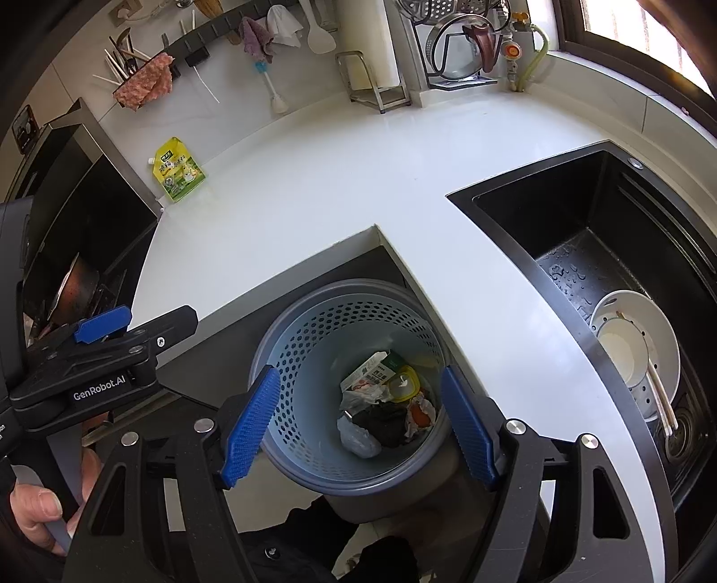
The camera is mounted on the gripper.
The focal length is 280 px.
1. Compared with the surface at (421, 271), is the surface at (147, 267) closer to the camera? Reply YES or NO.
NO
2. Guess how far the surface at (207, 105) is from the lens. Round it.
52 cm
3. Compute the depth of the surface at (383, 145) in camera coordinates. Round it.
43 cm
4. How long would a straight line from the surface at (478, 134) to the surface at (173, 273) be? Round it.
60 cm
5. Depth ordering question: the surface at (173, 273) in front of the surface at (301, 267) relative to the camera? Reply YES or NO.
NO
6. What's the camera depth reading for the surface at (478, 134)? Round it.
38 cm
